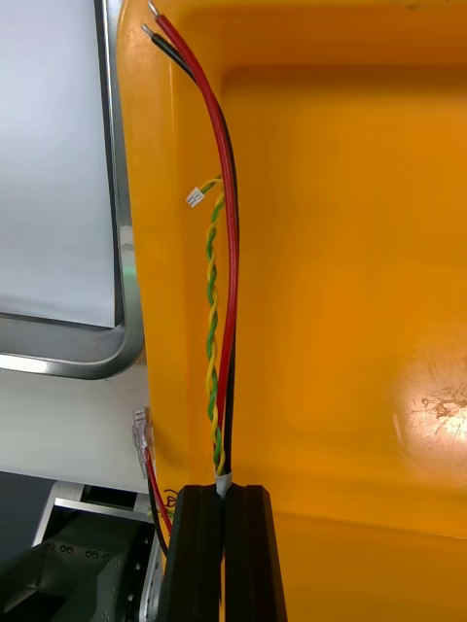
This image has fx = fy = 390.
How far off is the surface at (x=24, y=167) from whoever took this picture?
approximately 0.187 metres
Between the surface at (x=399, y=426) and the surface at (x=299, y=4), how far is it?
approximately 0.208 metres
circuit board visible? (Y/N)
N
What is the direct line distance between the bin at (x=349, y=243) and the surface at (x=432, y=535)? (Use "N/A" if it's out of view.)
approximately 0.210 metres
